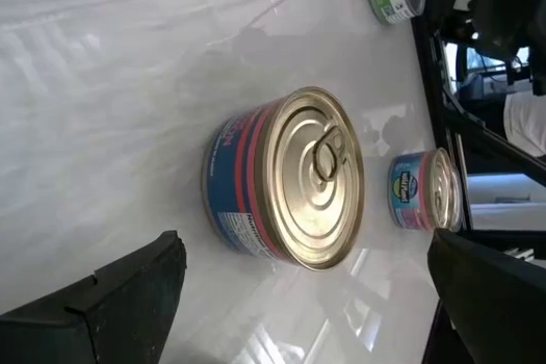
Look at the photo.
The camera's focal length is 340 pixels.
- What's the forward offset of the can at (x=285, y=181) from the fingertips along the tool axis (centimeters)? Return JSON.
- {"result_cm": 3.7}
